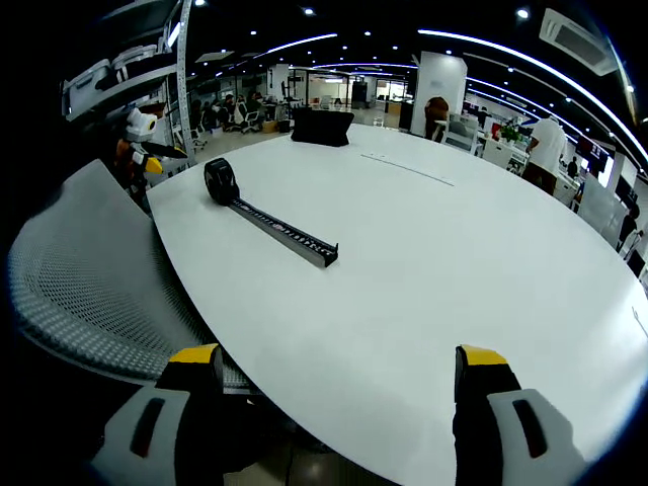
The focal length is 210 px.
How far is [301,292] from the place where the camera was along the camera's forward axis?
0.237 m

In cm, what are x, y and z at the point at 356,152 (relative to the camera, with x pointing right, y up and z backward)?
(8.0, 31.7, -65.3)

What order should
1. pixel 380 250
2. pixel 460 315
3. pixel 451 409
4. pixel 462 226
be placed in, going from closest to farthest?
pixel 451 409, pixel 460 315, pixel 380 250, pixel 462 226

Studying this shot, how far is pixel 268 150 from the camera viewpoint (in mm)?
675

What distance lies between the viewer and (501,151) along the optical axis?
84.09 inches

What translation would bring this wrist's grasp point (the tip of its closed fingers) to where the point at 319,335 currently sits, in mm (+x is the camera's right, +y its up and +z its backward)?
(-17, -23, -72)

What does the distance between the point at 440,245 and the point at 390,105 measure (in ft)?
21.772

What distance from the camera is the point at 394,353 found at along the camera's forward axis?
182 mm

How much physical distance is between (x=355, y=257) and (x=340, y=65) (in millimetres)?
7228

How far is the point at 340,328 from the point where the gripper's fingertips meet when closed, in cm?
8.1

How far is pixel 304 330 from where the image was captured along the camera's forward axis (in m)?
0.201

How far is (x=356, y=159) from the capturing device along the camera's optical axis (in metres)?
0.596

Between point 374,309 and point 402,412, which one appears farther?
point 374,309

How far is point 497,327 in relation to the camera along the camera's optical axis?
19.3cm

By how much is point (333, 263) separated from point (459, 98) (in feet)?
19.406

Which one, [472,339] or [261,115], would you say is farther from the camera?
[261,115]

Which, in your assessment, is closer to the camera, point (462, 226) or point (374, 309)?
point (374, 309)

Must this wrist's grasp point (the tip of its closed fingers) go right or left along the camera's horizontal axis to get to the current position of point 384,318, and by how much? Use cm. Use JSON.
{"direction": "right", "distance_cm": 5.0}

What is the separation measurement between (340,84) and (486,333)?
6.958 meters

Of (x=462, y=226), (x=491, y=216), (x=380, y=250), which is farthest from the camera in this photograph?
(x=491, y=216)

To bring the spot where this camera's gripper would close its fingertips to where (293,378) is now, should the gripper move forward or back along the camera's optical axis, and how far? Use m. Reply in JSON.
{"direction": "forward", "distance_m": 0.037}

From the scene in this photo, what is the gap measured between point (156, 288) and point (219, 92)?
6750 mm

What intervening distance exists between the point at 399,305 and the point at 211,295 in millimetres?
220

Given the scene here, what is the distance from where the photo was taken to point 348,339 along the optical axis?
0.194 metres

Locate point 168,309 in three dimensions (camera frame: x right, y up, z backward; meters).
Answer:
(-0.204, -0.075, -0.203)

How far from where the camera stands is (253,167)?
540 millimetres

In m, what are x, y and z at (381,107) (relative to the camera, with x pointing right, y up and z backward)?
(1.455, 4.209, -5.299)
